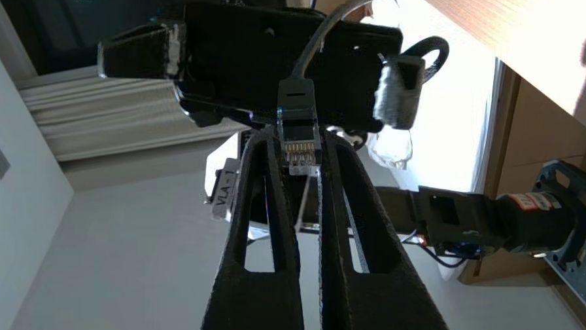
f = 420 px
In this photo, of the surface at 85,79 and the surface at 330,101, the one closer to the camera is the surface at 330,101.
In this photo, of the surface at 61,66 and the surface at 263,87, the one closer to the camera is the surface at 263,87.
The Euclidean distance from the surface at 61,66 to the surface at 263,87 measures 3.15 meters.
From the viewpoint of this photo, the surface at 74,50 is 2.79 meters away.
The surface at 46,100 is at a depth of 2.83 meters.
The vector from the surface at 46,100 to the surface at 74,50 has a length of 0.41 meters.
